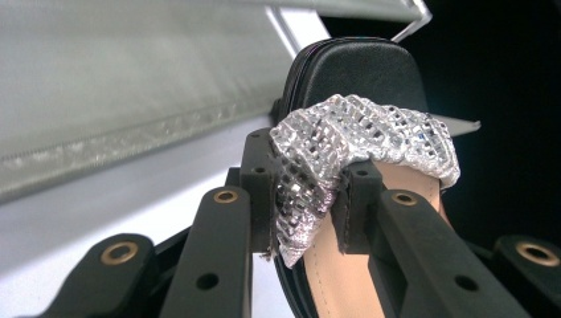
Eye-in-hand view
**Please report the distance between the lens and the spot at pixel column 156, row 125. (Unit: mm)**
287 mm.

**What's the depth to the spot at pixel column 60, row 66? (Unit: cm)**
25.0 cm.

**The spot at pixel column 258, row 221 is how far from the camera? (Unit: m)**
0.084 m.

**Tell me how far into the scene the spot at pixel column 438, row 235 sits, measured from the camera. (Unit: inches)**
2.4 in.

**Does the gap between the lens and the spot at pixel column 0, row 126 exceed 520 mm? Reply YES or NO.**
NO.

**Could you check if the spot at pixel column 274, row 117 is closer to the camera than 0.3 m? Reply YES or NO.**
NO.

